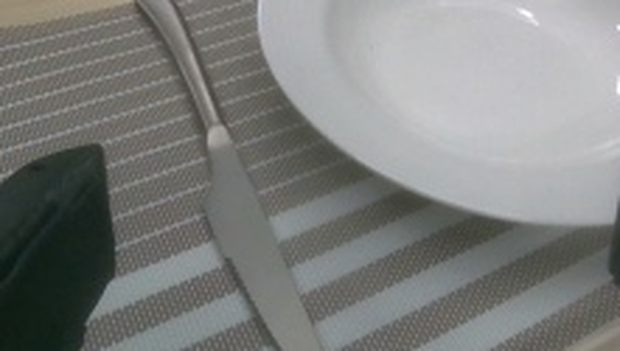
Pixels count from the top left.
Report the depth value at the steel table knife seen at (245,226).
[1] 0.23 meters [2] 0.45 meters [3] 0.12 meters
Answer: [1]
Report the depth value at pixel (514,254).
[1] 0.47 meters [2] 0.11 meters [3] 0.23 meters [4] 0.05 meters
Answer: [3]
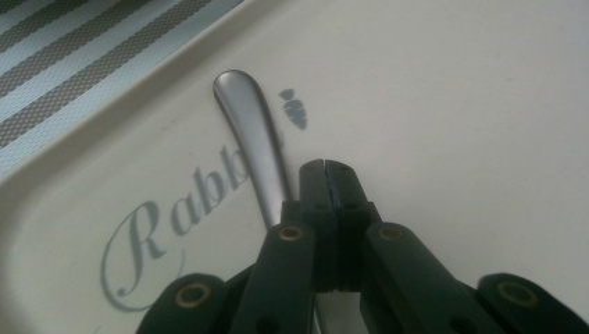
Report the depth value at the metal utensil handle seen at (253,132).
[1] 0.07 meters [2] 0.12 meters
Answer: [2]
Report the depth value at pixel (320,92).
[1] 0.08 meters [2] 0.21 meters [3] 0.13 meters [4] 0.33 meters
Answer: [3]
